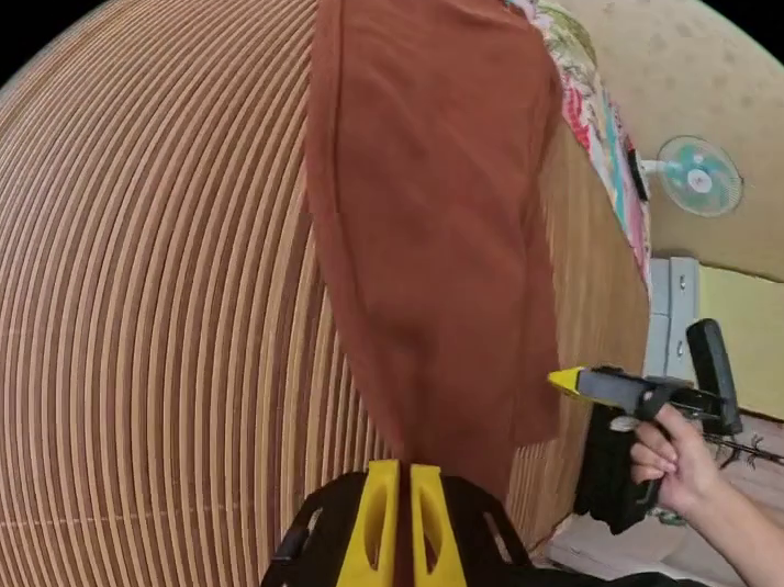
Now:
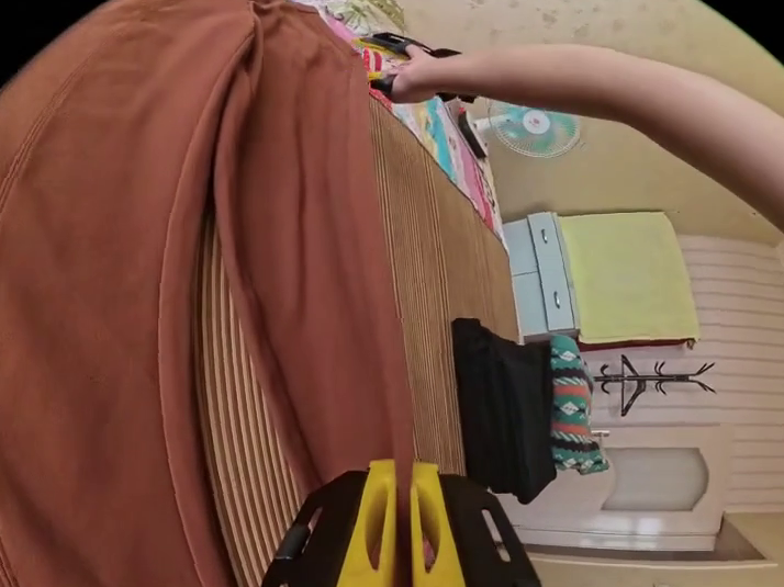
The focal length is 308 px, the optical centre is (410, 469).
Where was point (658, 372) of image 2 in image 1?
[754, 445]
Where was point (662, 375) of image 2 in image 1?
[757, 450]
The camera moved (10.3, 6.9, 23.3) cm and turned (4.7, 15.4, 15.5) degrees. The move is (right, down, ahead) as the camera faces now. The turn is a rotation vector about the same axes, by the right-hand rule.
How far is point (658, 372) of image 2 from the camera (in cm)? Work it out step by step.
Same point in image 1: (754, 445)
Lens distortion: too large to triangulate
Depth: about 180.2 cm
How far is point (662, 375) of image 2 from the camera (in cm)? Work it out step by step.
Same point in image 1: (757, 450)
Lens distortion: too large to triangulate
Depth: about 176.5 cm
